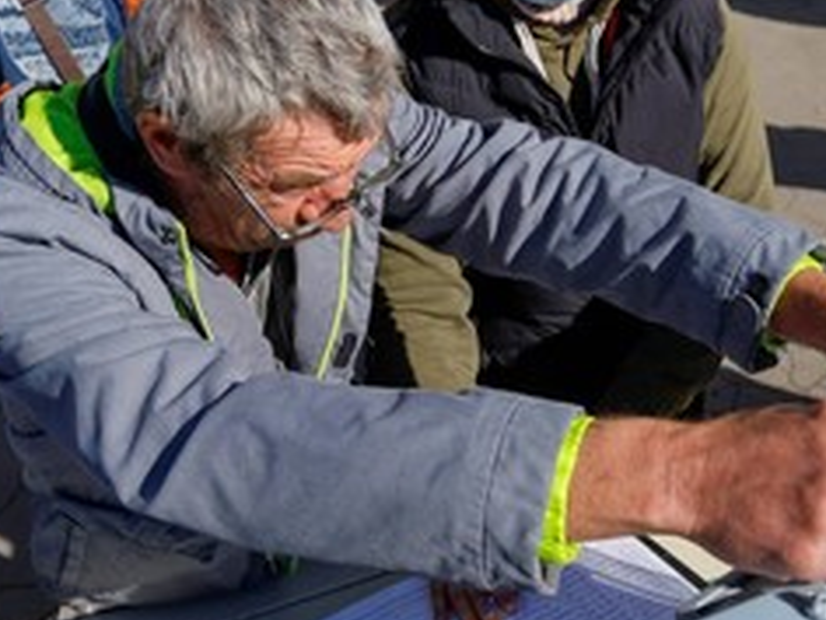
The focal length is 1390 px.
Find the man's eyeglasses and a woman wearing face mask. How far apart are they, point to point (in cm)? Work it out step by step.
Man's eyeglasses: at (330, 208), depth ≈ 111.5 cm
Woman wearing face mask: at (561, 43), depth ≈ 153.0 cm
Offset across the image ≈ 28.4 cm
Depth offset = 153.0 - 111.5 = 41.5 cm
Total distance = √(offset across the image² + depth offset²) = √(28.4² + 41.5²) = 50.3 cm
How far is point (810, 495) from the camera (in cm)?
76.0
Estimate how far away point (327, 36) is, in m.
1.01
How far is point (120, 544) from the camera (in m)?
1.20
